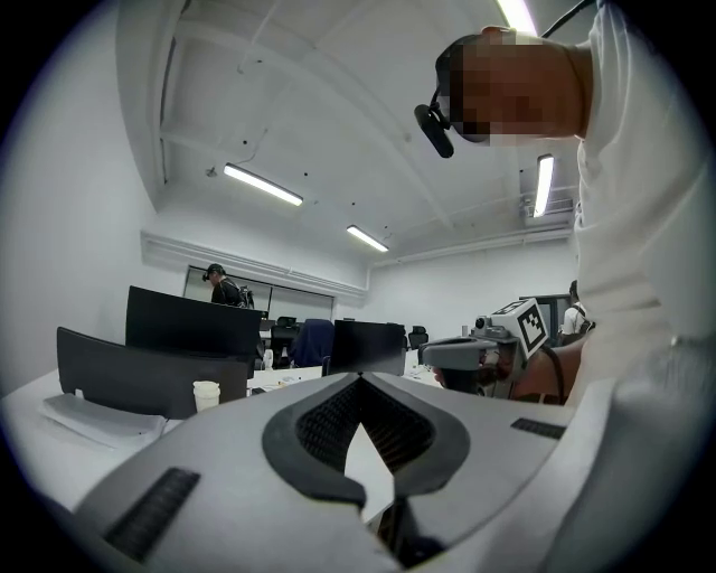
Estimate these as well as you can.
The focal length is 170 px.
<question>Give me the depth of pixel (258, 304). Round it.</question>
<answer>12 feet</answer>
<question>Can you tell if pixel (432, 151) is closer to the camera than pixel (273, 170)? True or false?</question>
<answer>true</answer>
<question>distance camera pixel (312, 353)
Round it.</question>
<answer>5 feet</answer>
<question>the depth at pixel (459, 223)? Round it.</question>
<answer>11 feet</answer>
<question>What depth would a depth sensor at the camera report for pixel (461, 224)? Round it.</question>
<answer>11 feet</answer>
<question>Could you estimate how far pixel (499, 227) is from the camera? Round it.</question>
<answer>9 feet</answer>
